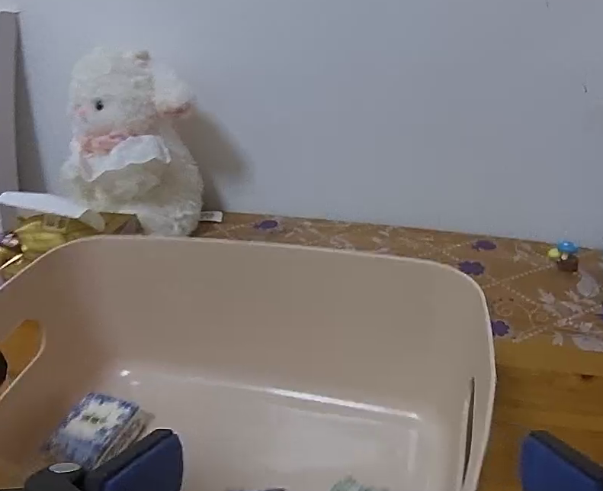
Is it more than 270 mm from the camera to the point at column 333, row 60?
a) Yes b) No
a)

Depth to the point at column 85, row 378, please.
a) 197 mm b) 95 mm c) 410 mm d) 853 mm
c)

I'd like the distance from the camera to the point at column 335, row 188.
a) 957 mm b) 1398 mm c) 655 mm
c)

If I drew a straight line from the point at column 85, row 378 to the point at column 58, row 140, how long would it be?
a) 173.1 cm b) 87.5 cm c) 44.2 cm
c)

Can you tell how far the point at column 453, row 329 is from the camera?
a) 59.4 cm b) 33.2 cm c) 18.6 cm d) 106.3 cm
b)

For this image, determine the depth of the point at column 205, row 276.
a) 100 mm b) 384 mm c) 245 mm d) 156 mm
b)

